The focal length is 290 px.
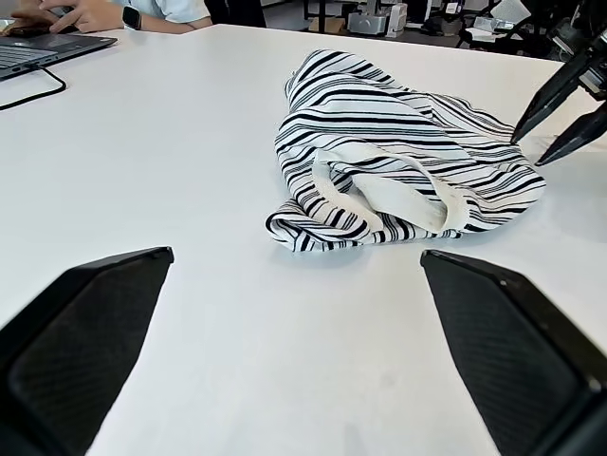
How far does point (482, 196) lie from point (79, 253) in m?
0.309

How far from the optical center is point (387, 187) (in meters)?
0.210

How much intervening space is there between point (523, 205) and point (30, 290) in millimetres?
354

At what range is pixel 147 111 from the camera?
1.196 feet

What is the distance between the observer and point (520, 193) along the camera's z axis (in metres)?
0.237

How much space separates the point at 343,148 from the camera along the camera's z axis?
0.227m

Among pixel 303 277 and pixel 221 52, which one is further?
pixel 221 52

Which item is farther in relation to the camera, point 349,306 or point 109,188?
point 109,188

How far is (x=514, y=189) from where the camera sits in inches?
9.45

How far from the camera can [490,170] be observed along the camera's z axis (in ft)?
0.831

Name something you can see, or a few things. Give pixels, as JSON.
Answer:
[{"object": "black cable", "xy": [64, 86]}, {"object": "laptop", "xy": [42, 42]}]

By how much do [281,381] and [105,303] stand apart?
99mm

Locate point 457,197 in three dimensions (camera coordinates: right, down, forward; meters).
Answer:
(0.109, -0.034, 0.206)

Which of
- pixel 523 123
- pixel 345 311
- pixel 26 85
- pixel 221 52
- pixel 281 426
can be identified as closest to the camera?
pixel 281 426

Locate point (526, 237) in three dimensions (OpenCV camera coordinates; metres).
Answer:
(0.170, -0.005, 0.221)

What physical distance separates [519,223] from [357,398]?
0.642ft

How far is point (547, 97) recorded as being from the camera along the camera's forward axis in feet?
0.765

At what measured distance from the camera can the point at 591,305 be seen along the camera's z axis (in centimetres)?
18.0
